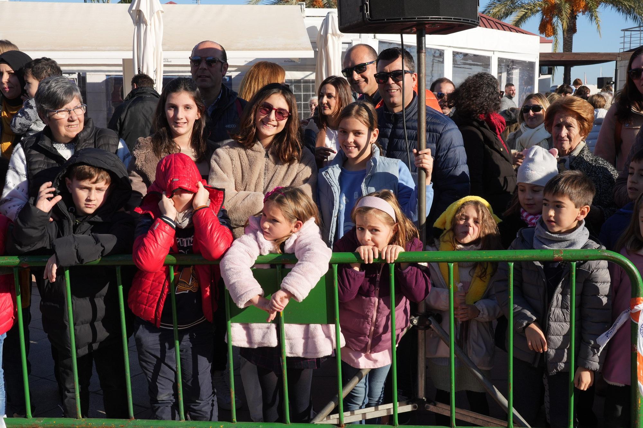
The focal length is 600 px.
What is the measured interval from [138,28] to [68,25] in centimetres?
447

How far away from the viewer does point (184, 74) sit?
490 inches

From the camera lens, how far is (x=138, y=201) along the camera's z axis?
11.1ft

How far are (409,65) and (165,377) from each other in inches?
101

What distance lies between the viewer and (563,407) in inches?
123

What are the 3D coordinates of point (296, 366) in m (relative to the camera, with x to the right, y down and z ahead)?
(-0.13, 0.78, 3.08)

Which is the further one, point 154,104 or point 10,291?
point 154,104

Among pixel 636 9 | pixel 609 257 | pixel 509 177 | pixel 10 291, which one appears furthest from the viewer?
pixel 636 9

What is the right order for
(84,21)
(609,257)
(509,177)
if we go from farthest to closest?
(84,21) → (509,177) → (609,257)

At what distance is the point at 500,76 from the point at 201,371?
549 inches

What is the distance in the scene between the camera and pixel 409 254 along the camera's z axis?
279 centimetres

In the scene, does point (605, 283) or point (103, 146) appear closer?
point (605, 283)

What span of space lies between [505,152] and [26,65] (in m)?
3.74

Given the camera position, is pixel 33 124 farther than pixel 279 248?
Yes

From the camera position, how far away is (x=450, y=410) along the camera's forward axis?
3.04 m

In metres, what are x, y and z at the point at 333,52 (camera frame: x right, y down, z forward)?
(0.21, -2.75, 10.24)

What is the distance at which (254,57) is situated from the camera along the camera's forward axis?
1163 centimetres

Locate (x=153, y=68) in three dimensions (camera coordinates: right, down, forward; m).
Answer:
(-2.59, -2.23, 9.25)

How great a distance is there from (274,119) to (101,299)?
4.63ft

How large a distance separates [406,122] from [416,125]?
0.07 metres

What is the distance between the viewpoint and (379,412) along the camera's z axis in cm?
313

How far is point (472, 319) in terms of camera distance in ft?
11.2

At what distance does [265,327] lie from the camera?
2.99 metres
